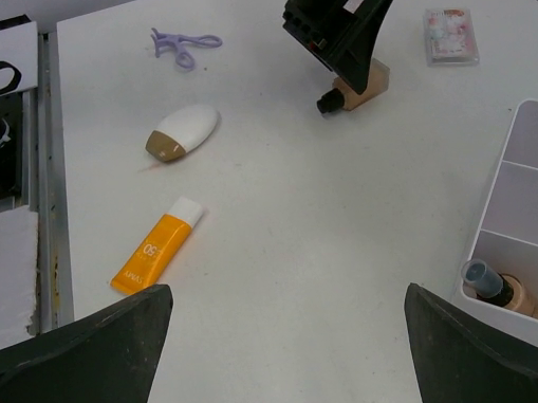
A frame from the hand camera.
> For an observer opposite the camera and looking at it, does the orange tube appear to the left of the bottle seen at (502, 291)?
No
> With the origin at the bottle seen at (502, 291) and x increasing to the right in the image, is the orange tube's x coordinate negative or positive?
Negative
